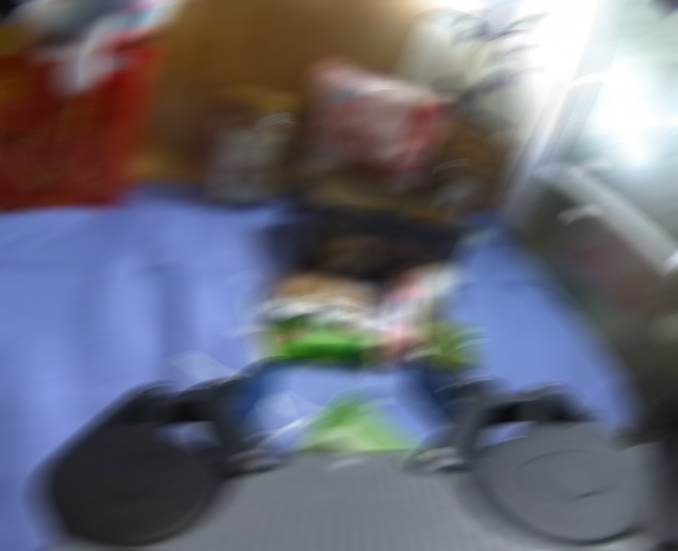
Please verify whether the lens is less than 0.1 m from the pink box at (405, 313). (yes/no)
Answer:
no
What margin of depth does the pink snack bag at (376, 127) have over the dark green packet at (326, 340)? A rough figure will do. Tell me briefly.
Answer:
0.20 m.
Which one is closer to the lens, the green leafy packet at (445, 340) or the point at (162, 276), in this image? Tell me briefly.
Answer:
The point at (162, 276).
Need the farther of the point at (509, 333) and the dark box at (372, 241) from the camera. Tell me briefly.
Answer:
The point at (509, 333) is the farther one.
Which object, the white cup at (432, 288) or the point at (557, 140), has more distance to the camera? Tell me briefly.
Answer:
The point at (557, 140).
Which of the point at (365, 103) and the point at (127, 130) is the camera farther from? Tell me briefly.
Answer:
The point at (365, 103) is further.
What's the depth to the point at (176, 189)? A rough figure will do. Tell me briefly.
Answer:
Approximately 0.37 m.
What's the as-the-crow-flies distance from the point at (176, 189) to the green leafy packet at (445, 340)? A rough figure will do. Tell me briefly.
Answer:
Best guess: 0.39 m.
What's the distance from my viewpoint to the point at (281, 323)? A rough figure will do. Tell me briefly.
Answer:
Roughly 0.23 m from the viewpoint.
